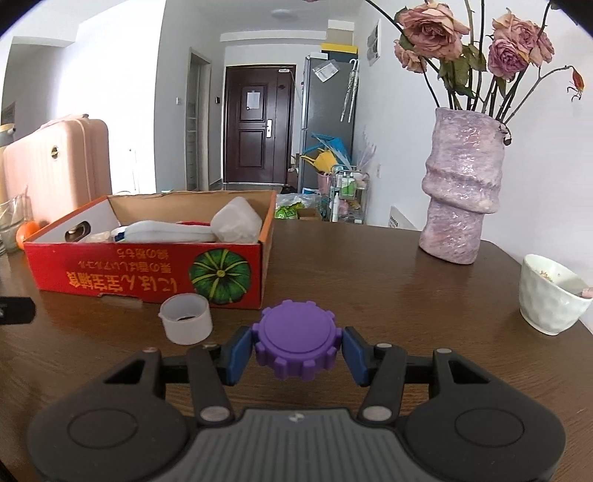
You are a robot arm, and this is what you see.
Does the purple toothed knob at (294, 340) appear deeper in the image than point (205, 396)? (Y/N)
Y
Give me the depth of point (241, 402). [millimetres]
172 mm
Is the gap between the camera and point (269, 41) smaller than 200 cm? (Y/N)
N
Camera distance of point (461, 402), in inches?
2.1 in
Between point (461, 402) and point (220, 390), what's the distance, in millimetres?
63 mm
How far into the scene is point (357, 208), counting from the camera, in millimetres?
1945 mm
